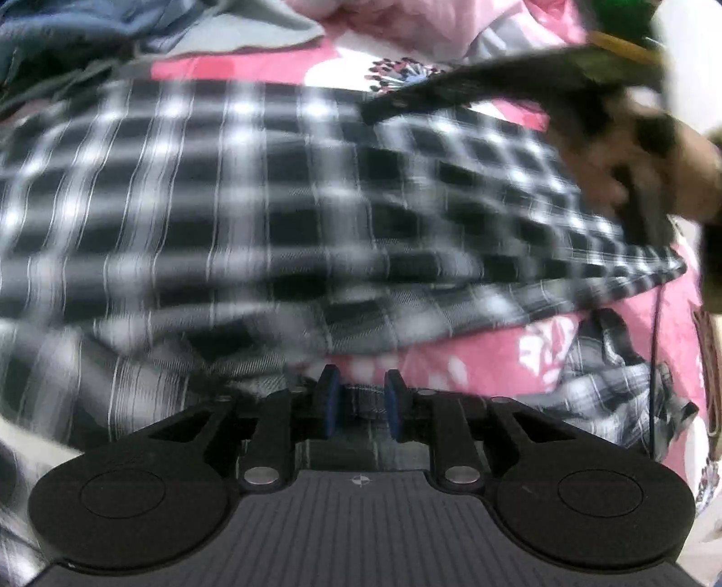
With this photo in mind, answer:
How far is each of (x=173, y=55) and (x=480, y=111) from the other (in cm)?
34.3

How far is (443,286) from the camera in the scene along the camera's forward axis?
0.199 metres

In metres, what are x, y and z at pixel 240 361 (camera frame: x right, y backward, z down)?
(-0.058, -0.152, 0.032)

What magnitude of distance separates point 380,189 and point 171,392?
0.174 metres

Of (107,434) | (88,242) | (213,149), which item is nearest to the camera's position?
(107,434)

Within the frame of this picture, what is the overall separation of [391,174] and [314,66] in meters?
0.172

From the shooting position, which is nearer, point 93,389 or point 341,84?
point 93,389

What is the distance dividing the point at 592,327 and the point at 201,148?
31.8cm

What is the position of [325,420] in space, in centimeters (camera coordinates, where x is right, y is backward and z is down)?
(-1.0, -9.3, 3.7)

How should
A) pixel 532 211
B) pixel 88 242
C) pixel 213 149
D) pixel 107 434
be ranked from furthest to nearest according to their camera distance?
pixel 532 211 > pixel 213 149 > pixel 88 242 > pixel 107 434

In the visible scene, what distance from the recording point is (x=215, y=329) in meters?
0.155

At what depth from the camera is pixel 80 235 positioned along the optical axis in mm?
151

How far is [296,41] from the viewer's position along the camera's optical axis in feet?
0.936

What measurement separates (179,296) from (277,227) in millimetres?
68

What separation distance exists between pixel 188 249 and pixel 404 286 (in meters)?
0.124

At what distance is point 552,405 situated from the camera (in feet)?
0.535

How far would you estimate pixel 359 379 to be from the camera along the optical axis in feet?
0.529

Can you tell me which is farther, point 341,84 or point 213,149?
point 341,84

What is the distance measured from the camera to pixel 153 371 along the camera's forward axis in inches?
5.41

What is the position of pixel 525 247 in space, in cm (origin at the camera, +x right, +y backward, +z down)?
(12.6, -23.5, -3.5)

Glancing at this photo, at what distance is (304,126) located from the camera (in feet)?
0.757

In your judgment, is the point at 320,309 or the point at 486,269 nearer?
the point at 320,309

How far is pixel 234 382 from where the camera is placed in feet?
0.481
